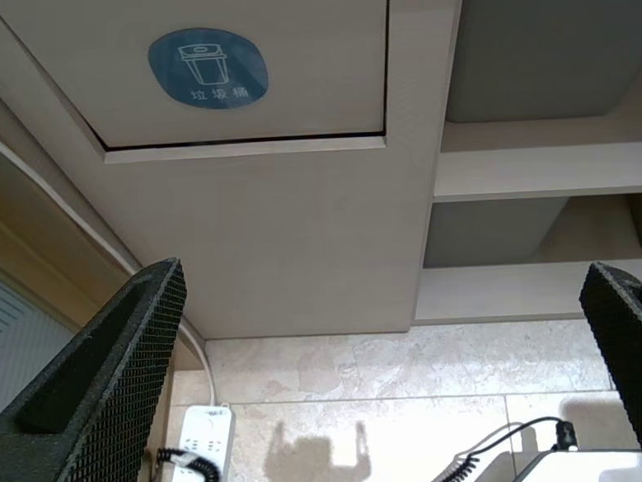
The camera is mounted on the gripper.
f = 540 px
**Question:** Does the sticker at [205, 62] need moving right or left to be centred horizontally in the frame?
**Answer:** right

**Question:** Would you say the sticker at [205, 62] is narrower than 7 cm?
**Answer:** No

**Question:** Destination is the sticker at [205, 62]. Moving the power strip at [205, 437] there: closer to the camera or farther from the camera?
**Answer:** closer

**Question:** To be placed on the sticker at [205, 62], does the power strip at [205, 437] have to go down or up in the frame?
**Answer:** up

**Question:** To get the power strip at [205, 437] to the horizontal middle of the wrist-camera image, which way does it need to be moved sideways?
**Answer:** right

